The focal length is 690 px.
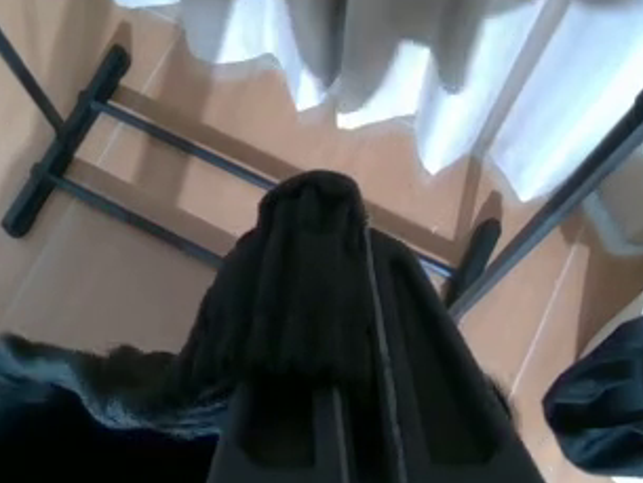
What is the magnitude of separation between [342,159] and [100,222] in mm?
451

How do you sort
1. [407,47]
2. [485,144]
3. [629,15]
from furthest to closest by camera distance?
[485,144] > [407,47] > [629,15]

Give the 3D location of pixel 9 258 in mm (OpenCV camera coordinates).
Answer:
(-553, 30, 1191)

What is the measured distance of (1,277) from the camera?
1181 mm

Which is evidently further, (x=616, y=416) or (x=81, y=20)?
(x=81, y=20)

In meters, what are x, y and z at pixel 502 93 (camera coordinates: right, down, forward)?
(0.271, -0.220, 1.052)

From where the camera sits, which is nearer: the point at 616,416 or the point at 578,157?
the point at 616,416

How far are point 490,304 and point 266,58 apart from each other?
605 mm

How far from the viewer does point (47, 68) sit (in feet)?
4.285

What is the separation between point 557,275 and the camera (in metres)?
1.195

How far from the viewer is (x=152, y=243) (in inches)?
47.38

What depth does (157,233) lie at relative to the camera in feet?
3.938

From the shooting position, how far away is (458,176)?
1.248 meters

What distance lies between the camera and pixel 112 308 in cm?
116.8

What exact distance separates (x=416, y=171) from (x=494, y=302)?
0.271 meters

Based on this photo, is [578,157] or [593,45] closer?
[593,45]

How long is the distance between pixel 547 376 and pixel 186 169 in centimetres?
72.0

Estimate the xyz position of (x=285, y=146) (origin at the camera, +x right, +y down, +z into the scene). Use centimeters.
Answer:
(-6.6, -17.2, 126.3)

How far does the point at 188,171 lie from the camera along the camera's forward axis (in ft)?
4.077

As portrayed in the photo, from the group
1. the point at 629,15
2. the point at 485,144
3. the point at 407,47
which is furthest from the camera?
the point at 485,144

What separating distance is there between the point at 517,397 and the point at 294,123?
0.622 meters

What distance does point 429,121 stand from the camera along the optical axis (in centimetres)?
112.9

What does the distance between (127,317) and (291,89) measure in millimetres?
490
